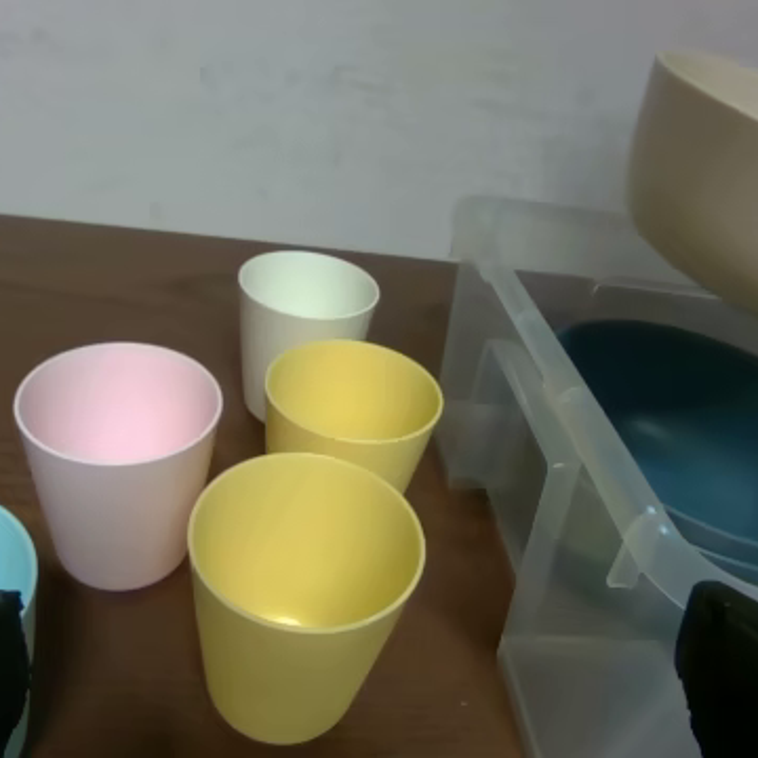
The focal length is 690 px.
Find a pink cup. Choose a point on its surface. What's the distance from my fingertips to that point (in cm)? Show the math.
Where the fingertips would meet: pixel (332, 622), depth ≈ 9.5 cm
Pink cup: pixel (116, 409), depth ≈ 29.5 cm
Ahead = object depth - fingertip depth = 29.5 - 9.5 = 20.0 cm
Right of the fingertips ≈ -9.5 cm
Down from the fingertips ≈ -2.1 cm
Straight-line distance = √(ahead² + right² + down²) = √(20.0² + (-9.5)² + (-2.1)²) = 22.2 cm
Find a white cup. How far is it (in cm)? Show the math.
Position in the image: (308, 293)
Edges: (241, 336), (365, 332)
Span in pixels = √((365 - 241)² + (336 - 332)²) = 124 px
Real span ≈ 6.6 cm
Depth = focal length · real span / span in pixels = 690 · 6.6 / 124 = 36.7 cm
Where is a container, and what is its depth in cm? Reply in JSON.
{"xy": [561, 270], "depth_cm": 38.5}
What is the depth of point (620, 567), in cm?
18.2
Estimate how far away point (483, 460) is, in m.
0.363
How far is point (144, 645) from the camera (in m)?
0.266
